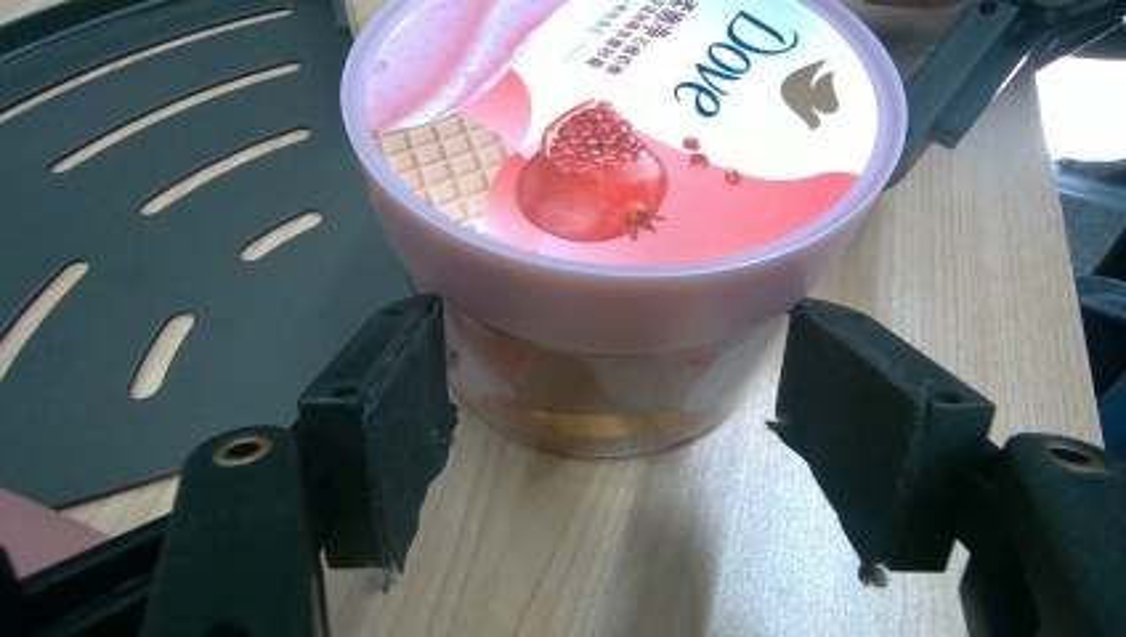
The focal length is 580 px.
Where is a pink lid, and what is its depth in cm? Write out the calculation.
Pixel: (628, 152)
Endpoints: (367, 176), (888, 176)
Apparent size = 888 - 367 = 521 px
Real size ~ 7.1 cm
Distance from the camera = focal length * real size / apparent size = 580 * 7.1 / 521 = 7.9 cm
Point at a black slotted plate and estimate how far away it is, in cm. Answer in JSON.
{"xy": [91, 441], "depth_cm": 13.4}
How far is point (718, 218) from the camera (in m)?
0.074
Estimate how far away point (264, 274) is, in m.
0.161
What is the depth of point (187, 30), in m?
0.228
